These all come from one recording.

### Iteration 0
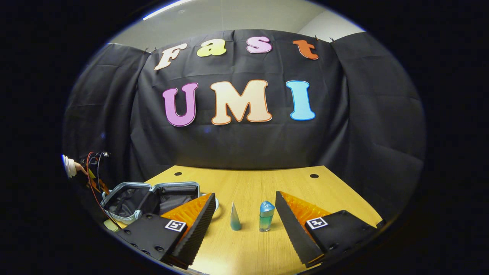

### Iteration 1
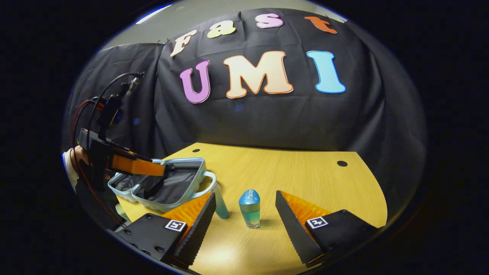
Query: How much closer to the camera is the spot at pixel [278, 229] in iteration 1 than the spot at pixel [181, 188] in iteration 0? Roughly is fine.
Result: 25 cm
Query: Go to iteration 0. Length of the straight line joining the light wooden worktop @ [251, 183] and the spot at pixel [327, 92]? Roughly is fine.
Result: about 86 cm
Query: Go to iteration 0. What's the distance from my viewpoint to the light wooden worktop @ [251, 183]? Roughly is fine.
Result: about 62 cm
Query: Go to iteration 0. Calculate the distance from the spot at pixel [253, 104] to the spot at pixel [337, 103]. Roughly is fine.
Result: about 63 cm
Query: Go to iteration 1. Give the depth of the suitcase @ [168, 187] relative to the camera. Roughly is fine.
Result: about 39 cm
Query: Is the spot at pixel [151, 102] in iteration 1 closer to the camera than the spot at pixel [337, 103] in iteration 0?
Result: no
